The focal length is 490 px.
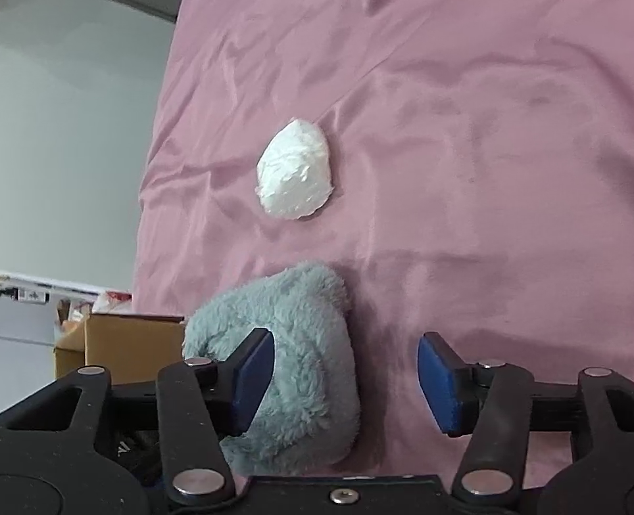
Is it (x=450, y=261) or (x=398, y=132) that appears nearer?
(x=450, y=261)

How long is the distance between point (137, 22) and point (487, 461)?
66.20 inches

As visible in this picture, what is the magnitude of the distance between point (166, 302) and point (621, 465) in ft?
1.310

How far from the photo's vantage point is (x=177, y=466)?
0.063m

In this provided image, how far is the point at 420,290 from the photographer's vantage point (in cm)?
18.9

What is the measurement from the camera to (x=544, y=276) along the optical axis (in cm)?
14.3

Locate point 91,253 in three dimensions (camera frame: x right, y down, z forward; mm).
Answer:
(-657, -4, 1327)

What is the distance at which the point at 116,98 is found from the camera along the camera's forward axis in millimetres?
1376

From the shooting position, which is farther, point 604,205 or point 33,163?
point 33,163

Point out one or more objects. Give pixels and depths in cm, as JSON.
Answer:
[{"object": "white wad", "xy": [294, 178], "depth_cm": 23.8}]

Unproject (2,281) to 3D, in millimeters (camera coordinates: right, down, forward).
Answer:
(-1048, 97, 1396)

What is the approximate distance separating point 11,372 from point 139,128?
61.97 inches

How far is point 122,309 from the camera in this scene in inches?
54.10

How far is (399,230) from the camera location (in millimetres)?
203

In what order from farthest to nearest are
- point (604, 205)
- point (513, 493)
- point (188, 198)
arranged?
point (188, 198)
point (604, 205)
point (513, 493)

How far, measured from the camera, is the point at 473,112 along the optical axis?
175mm

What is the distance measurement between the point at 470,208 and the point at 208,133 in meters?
0.280

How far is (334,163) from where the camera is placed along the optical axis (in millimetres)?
248
